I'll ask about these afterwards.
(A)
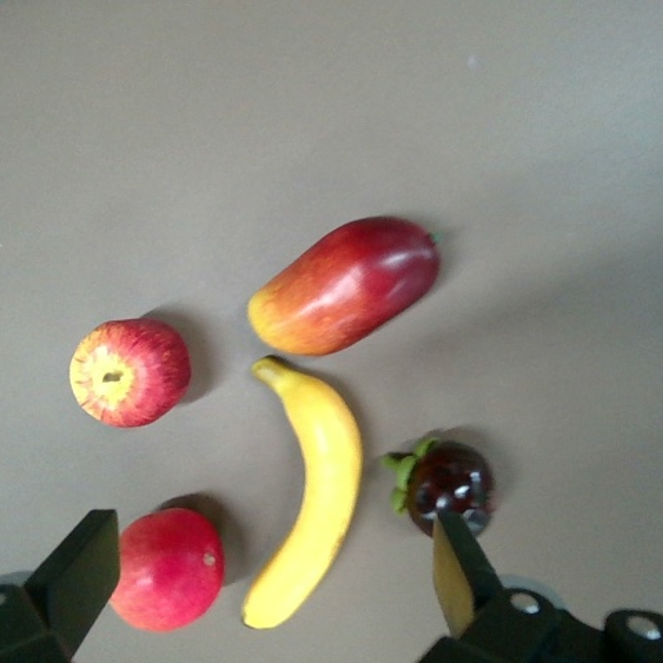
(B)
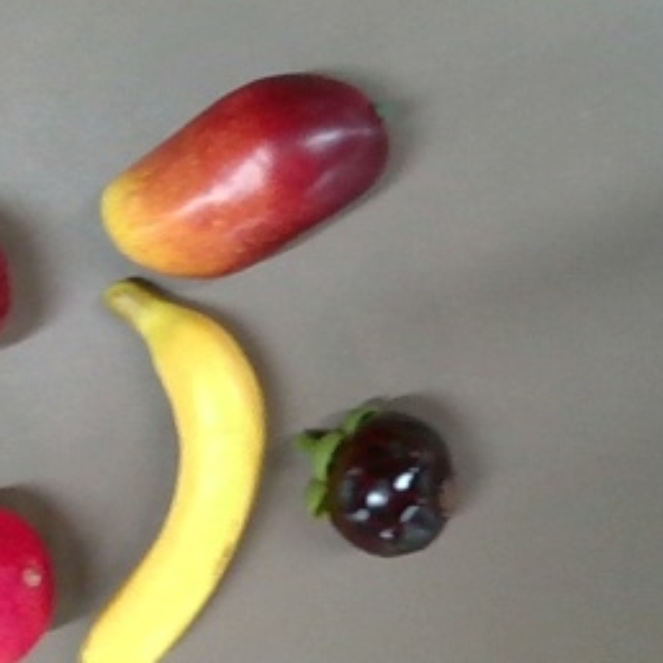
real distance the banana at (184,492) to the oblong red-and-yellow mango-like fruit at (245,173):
0.144 meters
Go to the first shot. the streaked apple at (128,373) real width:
0.074 meters
